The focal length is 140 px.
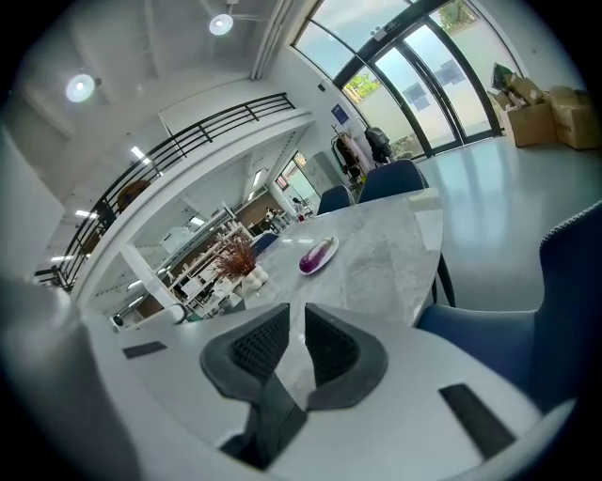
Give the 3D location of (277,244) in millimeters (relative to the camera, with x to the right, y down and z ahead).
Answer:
(-181, 61, 1112)

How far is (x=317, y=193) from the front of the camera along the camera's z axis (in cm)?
485.9

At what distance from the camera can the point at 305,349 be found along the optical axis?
223 millimetres

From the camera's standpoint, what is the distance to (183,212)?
3483mm

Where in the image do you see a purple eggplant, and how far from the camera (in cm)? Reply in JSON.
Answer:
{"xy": [316, 256], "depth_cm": 44.3}

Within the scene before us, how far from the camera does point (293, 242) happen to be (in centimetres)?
85.9

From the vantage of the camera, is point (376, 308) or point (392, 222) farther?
point (392, 222)

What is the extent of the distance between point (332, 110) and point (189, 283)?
5.102 meters

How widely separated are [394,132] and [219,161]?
383.5 cm

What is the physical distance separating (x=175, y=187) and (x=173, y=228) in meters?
0.785

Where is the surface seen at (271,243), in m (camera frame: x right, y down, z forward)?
(-0.260, 0.062, 1.280)

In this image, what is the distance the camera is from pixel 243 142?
262.8 centimetres

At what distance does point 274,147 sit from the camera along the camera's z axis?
4051 mm

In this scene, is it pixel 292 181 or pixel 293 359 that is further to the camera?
pixel 292 181

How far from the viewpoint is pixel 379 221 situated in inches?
16.66

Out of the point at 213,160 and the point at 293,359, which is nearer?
the point at 293,359

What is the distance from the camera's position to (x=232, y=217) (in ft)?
8.634

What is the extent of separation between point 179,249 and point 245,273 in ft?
8.469
